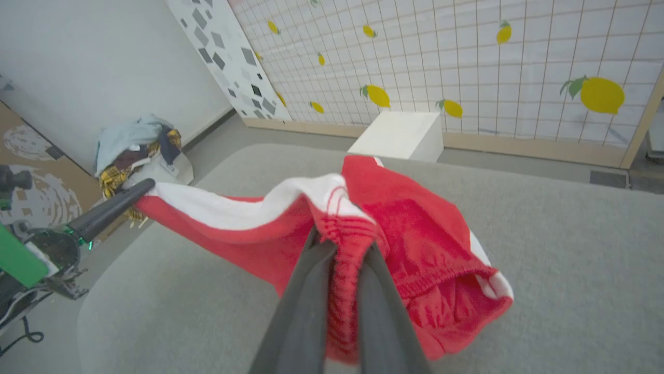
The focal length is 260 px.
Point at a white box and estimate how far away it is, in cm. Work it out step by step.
Position in the image: (399, 135)
Endpoints: (365, 129), (442, 136)
Size in pixels = √((442 − 365)² + (136 − 129)²) = 77 px
Physical size ≈ 25.1 cm
Depth = focal length × physical size / size in pixels = 260 × 25.1 / 77 = 84.8 cm
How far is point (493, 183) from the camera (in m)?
0.305
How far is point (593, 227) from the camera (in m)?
0.226
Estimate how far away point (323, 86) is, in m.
1.026
